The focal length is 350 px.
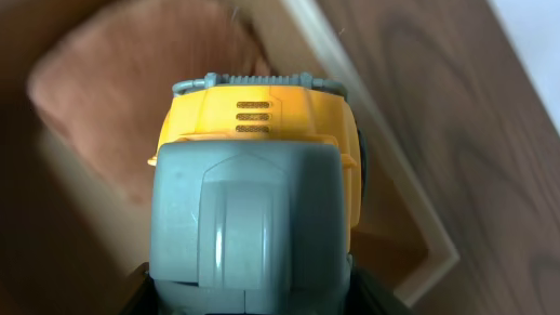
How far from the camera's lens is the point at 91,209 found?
199mm

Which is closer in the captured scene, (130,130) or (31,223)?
(130,130)

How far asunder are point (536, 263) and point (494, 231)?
57 mm

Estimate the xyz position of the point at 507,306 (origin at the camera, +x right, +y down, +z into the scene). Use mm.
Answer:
(193, 128, 311)

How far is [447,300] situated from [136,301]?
283 mm

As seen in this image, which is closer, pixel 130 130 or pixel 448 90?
pixel 130 130

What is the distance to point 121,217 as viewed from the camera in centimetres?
20.5

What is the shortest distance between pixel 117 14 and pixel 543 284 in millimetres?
393

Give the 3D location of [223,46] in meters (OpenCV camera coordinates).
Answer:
(-0.026, -0.050, 0.156)

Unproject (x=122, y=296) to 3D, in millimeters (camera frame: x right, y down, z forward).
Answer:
(-35, 31, 75)

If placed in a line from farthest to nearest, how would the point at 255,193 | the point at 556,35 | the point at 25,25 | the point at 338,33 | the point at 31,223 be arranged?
the point at 556,35 > the point at 338,33 > the point at 31,223 > the point at 25,25 > the point at 255,193

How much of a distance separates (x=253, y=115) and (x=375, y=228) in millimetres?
125

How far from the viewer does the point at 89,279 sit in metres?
0.20

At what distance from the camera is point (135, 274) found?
8.6cm

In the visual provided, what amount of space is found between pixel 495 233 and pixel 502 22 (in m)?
0.18

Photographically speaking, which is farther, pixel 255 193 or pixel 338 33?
pixel 338 33

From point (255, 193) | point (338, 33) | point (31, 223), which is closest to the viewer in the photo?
point (255, 193)

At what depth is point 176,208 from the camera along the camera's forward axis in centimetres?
7.4

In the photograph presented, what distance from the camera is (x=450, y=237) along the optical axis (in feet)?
0.96

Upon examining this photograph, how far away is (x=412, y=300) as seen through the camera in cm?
15.5

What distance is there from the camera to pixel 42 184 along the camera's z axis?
0.19m

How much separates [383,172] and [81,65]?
0.443 feet

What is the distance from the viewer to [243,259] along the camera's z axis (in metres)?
0.07
